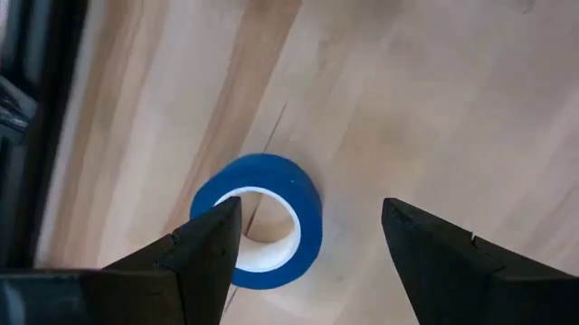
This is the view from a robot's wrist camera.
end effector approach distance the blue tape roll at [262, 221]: 48mm
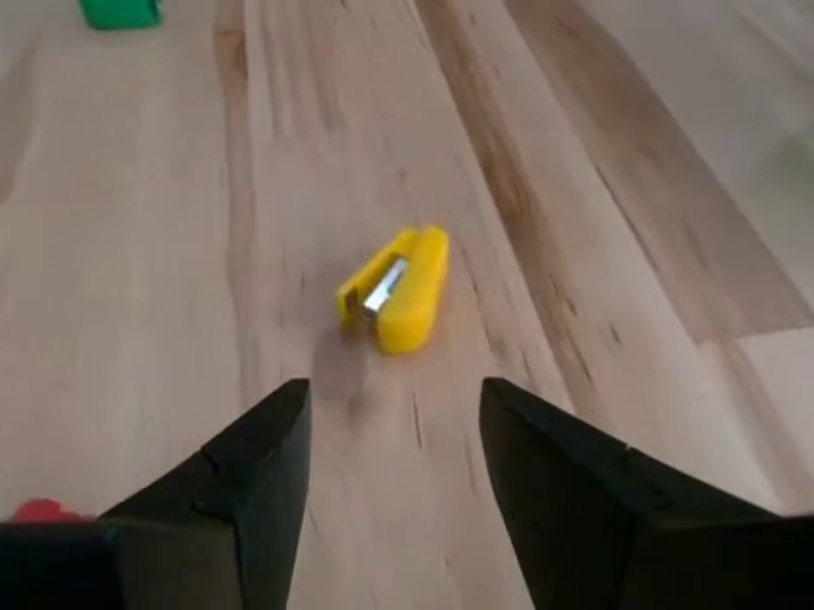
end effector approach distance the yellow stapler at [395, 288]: 59mm
